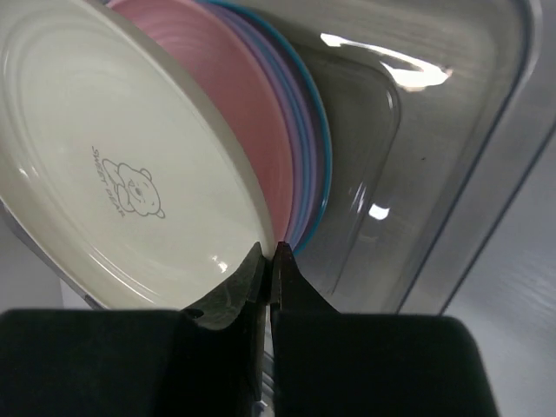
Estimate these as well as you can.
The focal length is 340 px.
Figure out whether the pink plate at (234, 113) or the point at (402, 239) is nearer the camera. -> The pink plate at (234, 113)
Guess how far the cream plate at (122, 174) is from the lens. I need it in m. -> 0.173 m
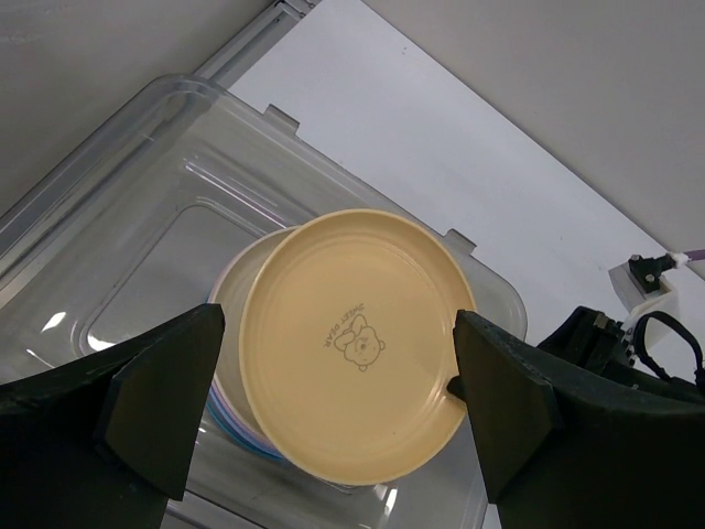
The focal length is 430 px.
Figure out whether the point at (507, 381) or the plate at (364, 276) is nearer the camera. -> The point at (507, 381)
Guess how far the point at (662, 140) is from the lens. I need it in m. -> 0.626 m
